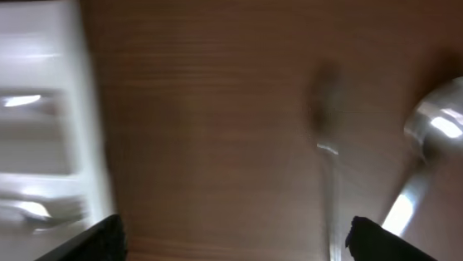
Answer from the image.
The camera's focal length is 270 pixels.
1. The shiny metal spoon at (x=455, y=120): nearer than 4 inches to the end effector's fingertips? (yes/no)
No
